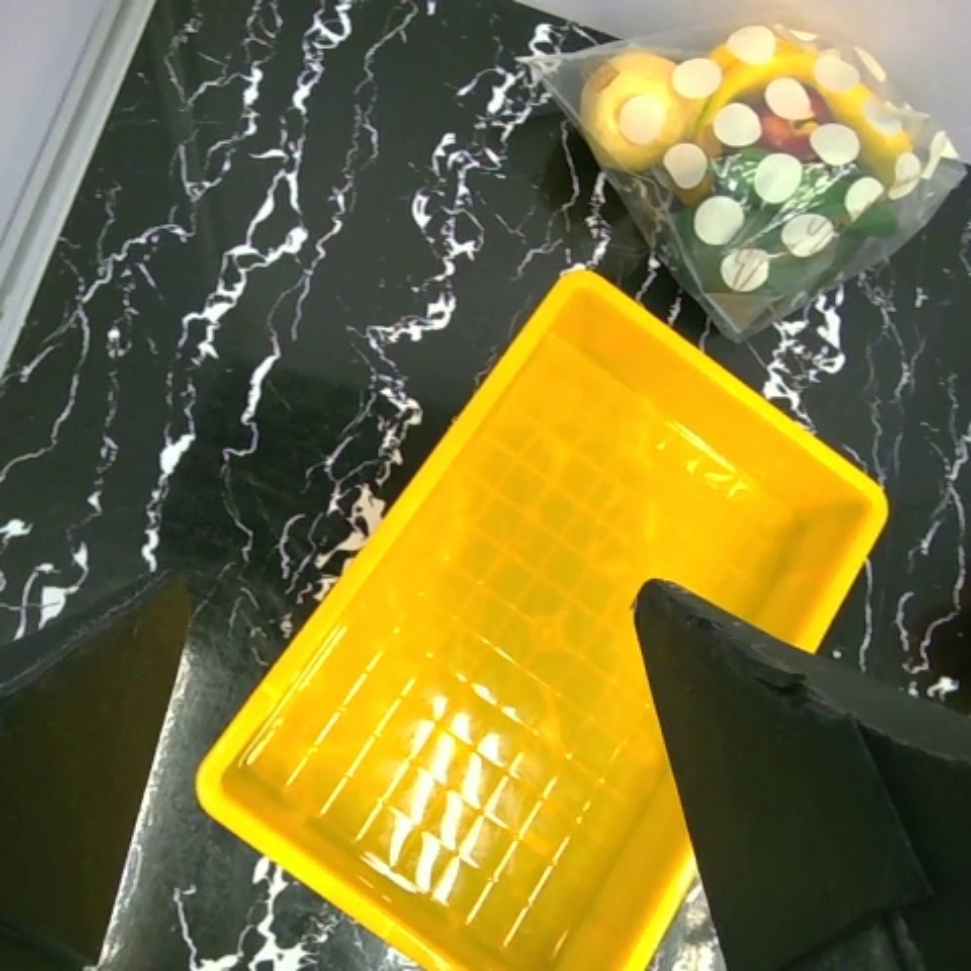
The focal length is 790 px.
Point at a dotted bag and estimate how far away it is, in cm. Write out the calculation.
Location: (771, 166)
Edges: (631, 210), (862, 50)
Size in the image = sqrt((862 - 631)^2 + (210 - 50)^2) = 281 px
Real size ≈ 17.6 cm
Depth = focal length * real size / size in the image = 790 * 17.6 / 281 = 49.5 cm
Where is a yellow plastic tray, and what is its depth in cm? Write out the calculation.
Location: (448, 759)
Edges: (374, 930), (764, 403)
Size in the image = sqrt((764 - 374)^2 + (930 - 403)^2) = 656 px
Real size ≈ 36.9 cm
Depth = focal length * real size / size in the image = 790 * 36.9 / 656 = 44.4 cm
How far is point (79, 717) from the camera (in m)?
0.108
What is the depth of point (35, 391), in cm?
47.4
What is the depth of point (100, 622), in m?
0.117
